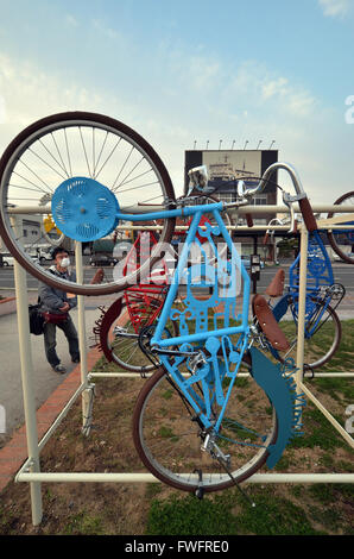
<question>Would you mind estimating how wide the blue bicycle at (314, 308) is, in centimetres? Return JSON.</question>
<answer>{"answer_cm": 55.9}</answer>
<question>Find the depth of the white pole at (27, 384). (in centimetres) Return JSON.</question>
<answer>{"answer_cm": 128.2}</answer>
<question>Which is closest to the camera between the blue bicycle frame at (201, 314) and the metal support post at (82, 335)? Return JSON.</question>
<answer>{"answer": "blue bicycle frame"}</answer>
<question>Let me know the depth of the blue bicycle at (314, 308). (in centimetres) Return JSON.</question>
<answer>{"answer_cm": 209.3}</answer>
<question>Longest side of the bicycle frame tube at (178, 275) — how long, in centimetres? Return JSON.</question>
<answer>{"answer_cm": 47.5}</answer>
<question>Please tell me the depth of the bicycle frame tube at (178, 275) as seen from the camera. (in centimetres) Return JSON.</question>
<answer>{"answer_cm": 103.0}</answer>
